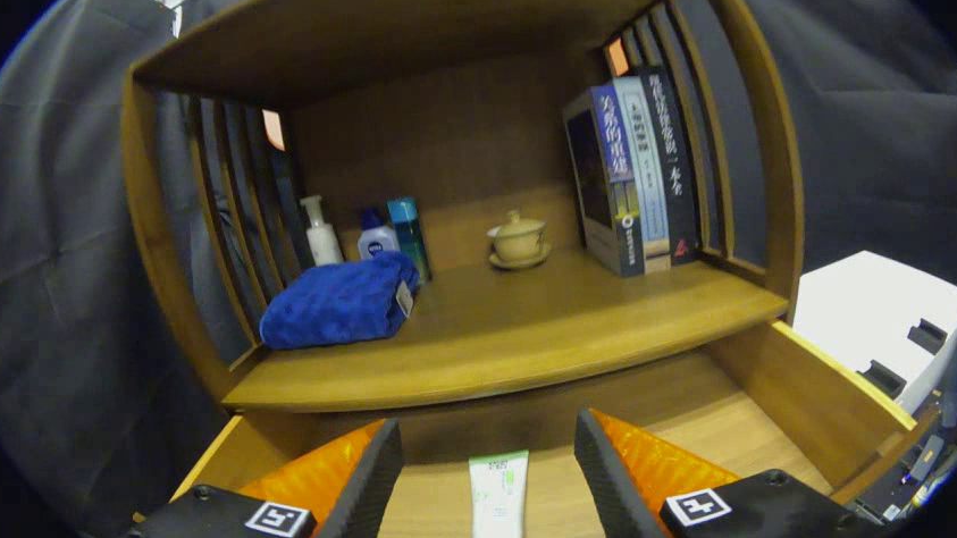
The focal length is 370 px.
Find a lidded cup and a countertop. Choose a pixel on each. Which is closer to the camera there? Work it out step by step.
Lidded cup: pixel (519, 240), depth: about 52.3 cm
Countertop: pixel (531, 333), depth: about 34.2 cm
Depths: 34.2 < 52.3
Closer to the camera: countertop
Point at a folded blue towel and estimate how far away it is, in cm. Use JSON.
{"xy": [341, 302], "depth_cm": 38.5}
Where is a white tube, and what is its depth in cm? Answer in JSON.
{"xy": [498, 509], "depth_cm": 26.2}
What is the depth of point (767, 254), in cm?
28.3
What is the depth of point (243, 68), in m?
0.312
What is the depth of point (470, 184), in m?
0.604
